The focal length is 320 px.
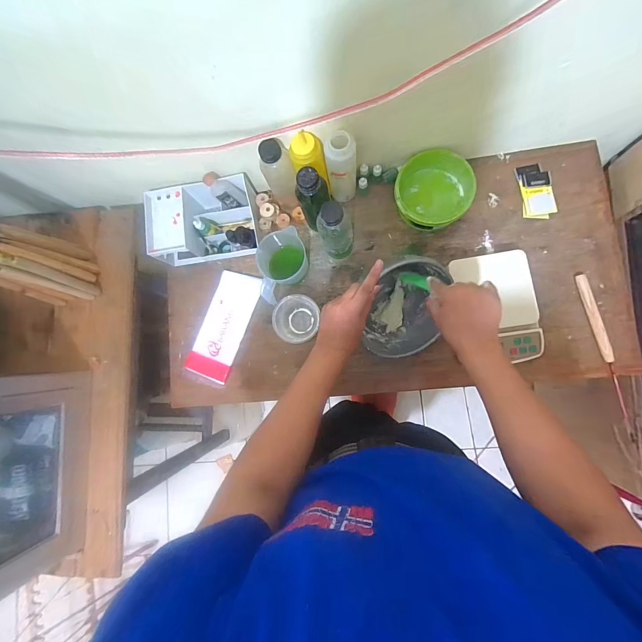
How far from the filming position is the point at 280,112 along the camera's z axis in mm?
529

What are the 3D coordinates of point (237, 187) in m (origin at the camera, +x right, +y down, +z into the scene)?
(-0.182, -0.292, 0.703)

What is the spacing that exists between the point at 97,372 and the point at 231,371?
0.280 metres

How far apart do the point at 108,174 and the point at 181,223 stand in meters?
0.231

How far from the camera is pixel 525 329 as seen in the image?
638 millimetres

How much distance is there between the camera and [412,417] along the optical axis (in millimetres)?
1368

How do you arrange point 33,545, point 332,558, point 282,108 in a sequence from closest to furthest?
point 332,558 → point 282,108 → point 33,545

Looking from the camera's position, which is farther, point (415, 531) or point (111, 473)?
point (111, 473)

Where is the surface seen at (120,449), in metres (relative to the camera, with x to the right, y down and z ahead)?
(-0.425, 0.274, 0.683)

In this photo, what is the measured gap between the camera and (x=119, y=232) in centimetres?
72.5

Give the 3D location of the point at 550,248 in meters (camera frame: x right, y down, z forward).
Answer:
(0.479, -0.152, 0.671)

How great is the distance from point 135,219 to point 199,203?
0.146m

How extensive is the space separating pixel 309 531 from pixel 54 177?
0.872 metres

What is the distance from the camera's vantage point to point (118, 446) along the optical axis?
68.0 cm

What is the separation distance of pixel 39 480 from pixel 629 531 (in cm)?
89.3

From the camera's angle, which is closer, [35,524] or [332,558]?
[332,558]

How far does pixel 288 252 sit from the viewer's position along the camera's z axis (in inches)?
28.55

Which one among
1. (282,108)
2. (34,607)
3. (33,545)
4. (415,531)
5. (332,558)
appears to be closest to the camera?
(332,558)

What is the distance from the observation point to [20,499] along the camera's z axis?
58.4cm

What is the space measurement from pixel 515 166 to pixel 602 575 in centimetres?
73.0

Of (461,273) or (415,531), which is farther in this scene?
(461,273)

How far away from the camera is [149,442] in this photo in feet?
4.296

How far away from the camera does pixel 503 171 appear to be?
69.8 cm
